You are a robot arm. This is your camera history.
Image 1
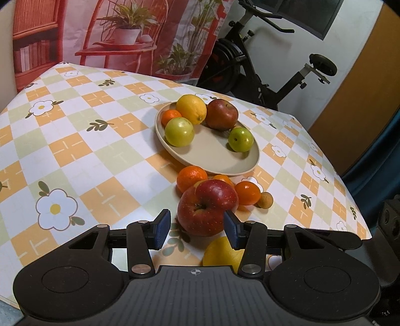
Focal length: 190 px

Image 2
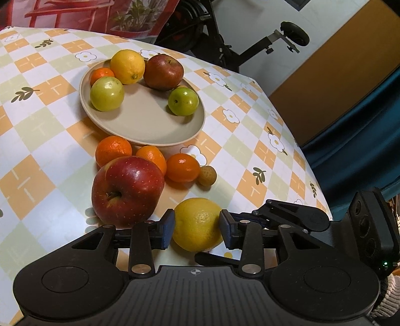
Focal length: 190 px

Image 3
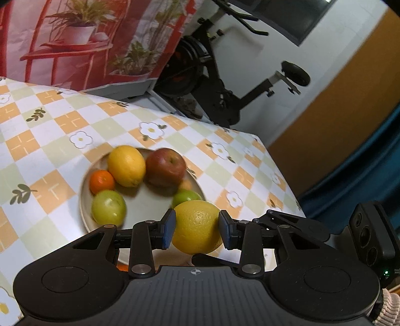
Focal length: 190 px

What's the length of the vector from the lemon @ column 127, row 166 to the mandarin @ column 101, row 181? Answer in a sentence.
The real-world distance between the lemon @ column 127, row 166 and the mandarin @ column 101, row 181 is approximately 41 mm.
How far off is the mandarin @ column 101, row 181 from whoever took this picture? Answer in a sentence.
Judging by eye, the mandarin @ column 101, row 181 is 225 mm from the camera.
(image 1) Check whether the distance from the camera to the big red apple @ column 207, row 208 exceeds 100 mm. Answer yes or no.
Yes
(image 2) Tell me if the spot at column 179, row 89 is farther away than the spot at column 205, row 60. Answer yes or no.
No
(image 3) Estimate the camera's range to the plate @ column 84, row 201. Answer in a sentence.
The plate @ column 84, row 201 has a depth from the camera of 208 mm.
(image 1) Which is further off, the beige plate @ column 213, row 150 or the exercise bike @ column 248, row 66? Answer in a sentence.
Of the beige plate @ column 213, row 150 and the exercise bike @ column 248, row 66, the one with the larger depth is the exercise bike.
